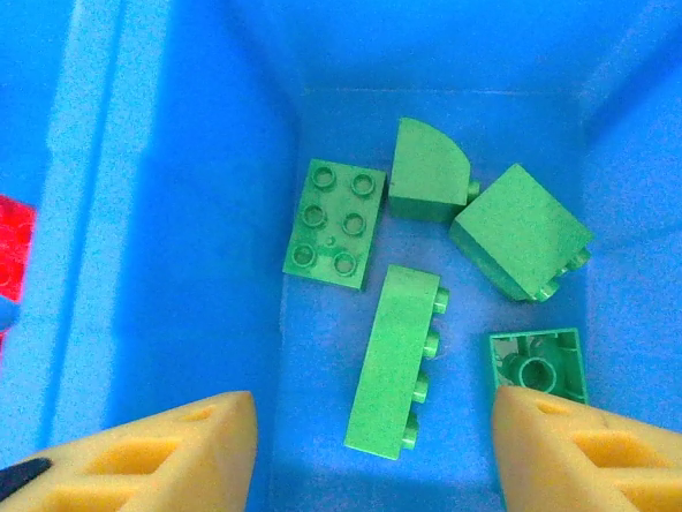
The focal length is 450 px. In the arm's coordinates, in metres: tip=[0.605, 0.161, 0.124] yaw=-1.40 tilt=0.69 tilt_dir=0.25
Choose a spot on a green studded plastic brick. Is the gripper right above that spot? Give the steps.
Green studded plastic brick: pixel (383, 424)
Going straight down, the gripper lands at: (386, 388)
Error right in the image ≈ -0.002 m
Error up in the image ≈ -0.012 m
Image right, in the arm's axes = (cos(yaw), sin(yaw)) = (cos(-1.40), sin(-1.40)) = (0.170, -0.985)
Image up, in the arm's axes = (-sin(yaw), cos(yaw)) = (0.985, 0.170)
Move = error right × image right + error up × image up = -0.002 × (0.170, -0.985) + (-0.012) × (0.985, 0.170) = (-0.012, 0.000) m
Target = tip + move = (0.605, 0.161) + (-0.012, 0.000) = (0.593, 0.161) m
Length of the move = √((-0.012)² + 0.000²) = 0.012 m
Lined up (within 0.02 m)? 0.012 < 0.02, so yes
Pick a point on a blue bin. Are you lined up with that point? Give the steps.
Blue bin: pixel (173, 95)
Going straight down, the gripper lands at: (386, 388)
Error right in the image ≈ -0.043 m
Error up in the image ≈ 0.068 m
Image right, in the arm's axes = (cos(yaw), sin(yaw)) = (cos(-1.40), sin(-1.40)) = (0.170, -0.985)
Image up, in the arm's axes = (-sin(yaw), cos(yaw)) = (0.985, 0.170)
Move = error right × image right + error up × image up = -0.043 × (0.170, -0.985) + 0.068 × (0.985, 0.170) = (0.060, 0.054) m
Target = tip + move = (0.605, 0.161) + (0.060, 0.054) = (0.665, 0.215) m
Length of the move = √(0.060² + 0.054²) = 0.081 m
Lined up (within 0.02 m)? 0.081 ≥ 0.02, so no
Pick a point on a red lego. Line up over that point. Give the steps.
Red lego: pixel (16, 216)
Going straight down, the gripper lands at: (386, 388)
Error right in the image ≈ -0.138 m
Error up in the image ≈ 0.064 m
Image right, in the arm's axes = (cos(yaw), sin(yaw)) = (cos(-1.40), sin(-1.40)) = (0.170, -0.985)
Image up, in the arm's axes = (-sin(yaw), cos(yaw)) = (0.985, 0.170)
Move = error right × image right + error up × image up = -0.138 × (0.170, -0.985) + 0.064 × (0.985, 0.170) = (0.040, 0.147) m
Target = tip + move = (0.605, 0.161) + (0.040, 0.147) = (0.645, 0.308) m
Length of the move = √(0.040² + 0.147²) = 0.152 m
Lined up before the move (within 0.02 m)? 0.152 ≥ 0.02, so no
